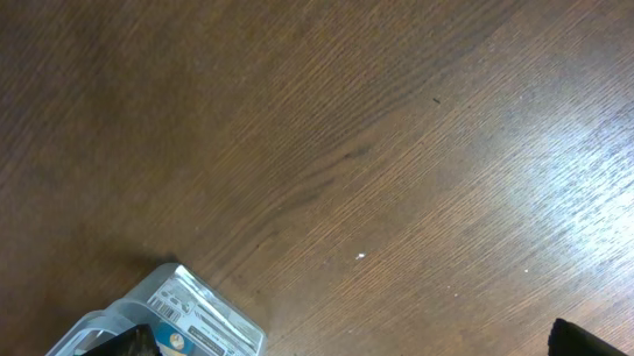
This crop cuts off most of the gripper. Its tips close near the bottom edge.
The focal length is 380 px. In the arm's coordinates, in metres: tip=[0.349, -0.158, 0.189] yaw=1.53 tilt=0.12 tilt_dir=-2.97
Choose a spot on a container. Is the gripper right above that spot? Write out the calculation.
Container: at (211, 341)
Going straight down, the gripper lands at: (347, 174)
Error right in the picture: about -0.096 m
Error up in the picture: about -0.111 m
Picture right, in the arm's axes = (cos(yaw), sin(yaw)) = (cos(1.53), sin(1.53)) = (0.041, 0.999)
Picture up, in the arm's axes = (-sin(yaw), cos(yaw)) = (-0.999, 0.041)
Move = error right * picture right + error up * picture up = -0.096 * (0.041, 0.999) + (-0.111) * (-0.999, 0.041) = (0.107, -0.100) m
Goal = tip + move = (0.349, -0.158) + (0.107, -0.100) = (0.456, -0.258) m
Length of the move = sqrt(0.107^2 + (-0.100)^2) = 0.146 m
Lined up (within 0.02 m)? 0.146 >= 0.02, so no
